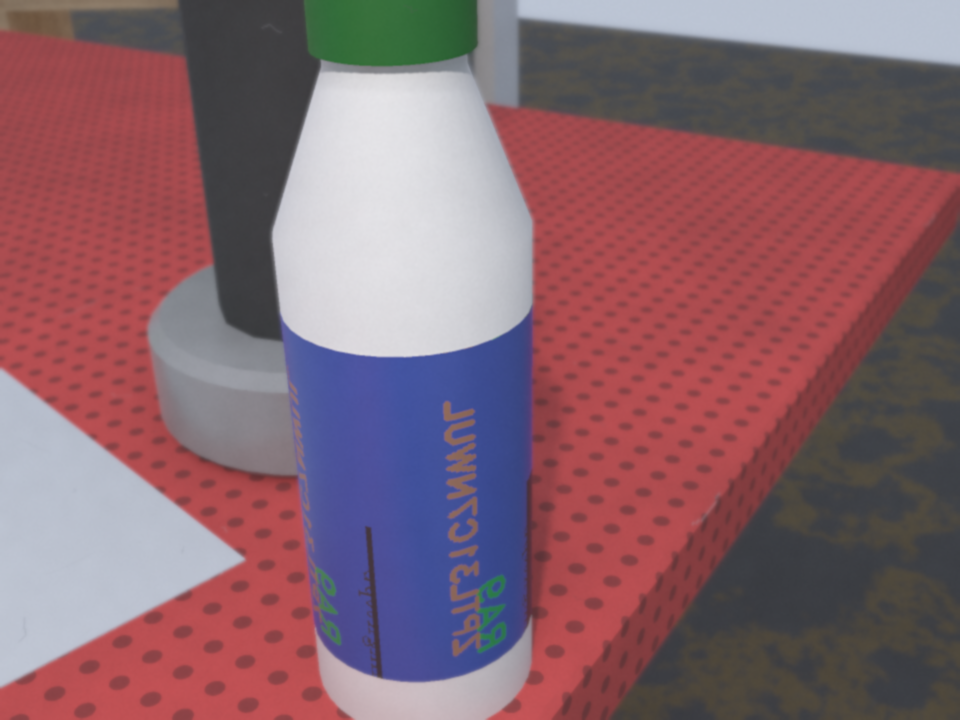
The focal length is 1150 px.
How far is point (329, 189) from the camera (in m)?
0.199
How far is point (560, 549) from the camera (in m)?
0.304
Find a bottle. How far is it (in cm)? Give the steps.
Pixel: (409, 366)
Edges: (285, 359), (532, 359)
Span in the image = 532 - 285 = 247 px
Actual span ≈ 4.7 cm
Distance = focal length * actual span / span in the image = 1150 * 4.7 / 247 = 21.9 cm
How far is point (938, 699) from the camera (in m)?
1.398
